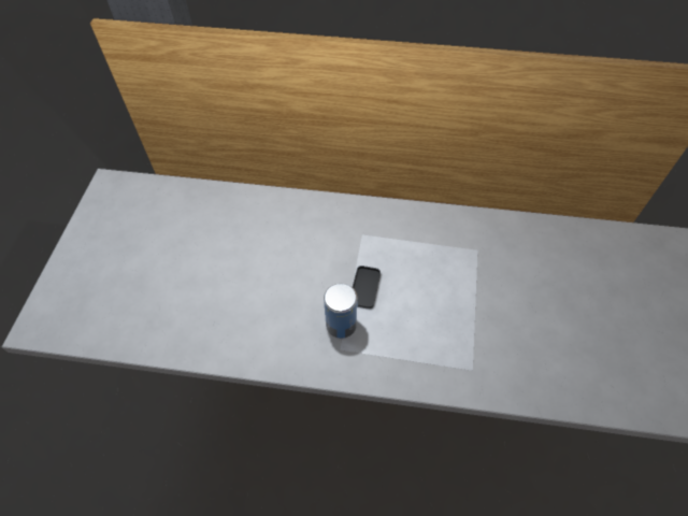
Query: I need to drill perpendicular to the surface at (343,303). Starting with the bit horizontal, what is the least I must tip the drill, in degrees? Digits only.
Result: 88
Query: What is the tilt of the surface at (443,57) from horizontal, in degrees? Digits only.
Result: 90
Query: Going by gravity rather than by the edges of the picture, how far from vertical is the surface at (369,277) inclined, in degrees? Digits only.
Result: 90
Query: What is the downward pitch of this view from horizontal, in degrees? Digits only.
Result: 56
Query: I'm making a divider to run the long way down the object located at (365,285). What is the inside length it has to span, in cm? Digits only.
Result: 10
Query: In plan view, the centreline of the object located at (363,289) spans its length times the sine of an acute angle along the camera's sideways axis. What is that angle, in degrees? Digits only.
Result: 13
